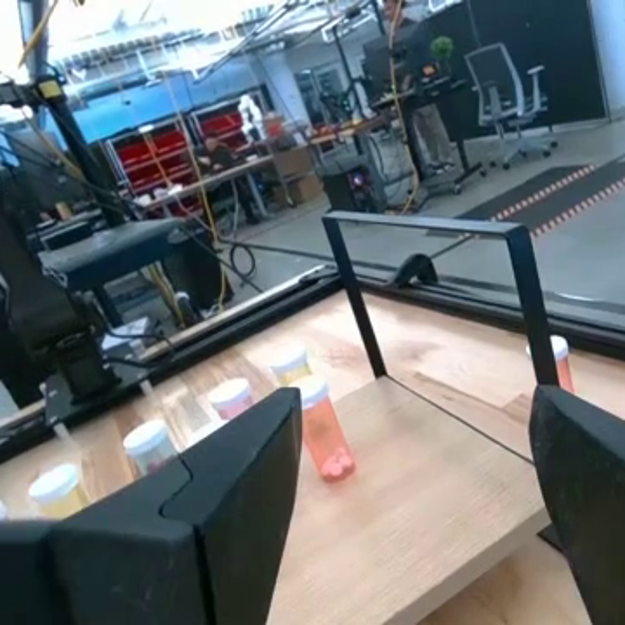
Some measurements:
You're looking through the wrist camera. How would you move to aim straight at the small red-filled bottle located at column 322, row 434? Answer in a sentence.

You point straight at the small red-filled bottle located at column 322, row 434 after moving 3.3 centimeters to the left and 13.7 centimeters down.

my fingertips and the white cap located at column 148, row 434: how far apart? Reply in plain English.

Distance from the fingertips to the white cap located at column 148, row 434: 30.3 centimeters.

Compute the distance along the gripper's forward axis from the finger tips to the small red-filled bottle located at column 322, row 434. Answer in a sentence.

To be level with the small red-filled bottle located at column 322, row 434, the gripper must still advance 20.3 centimeters.

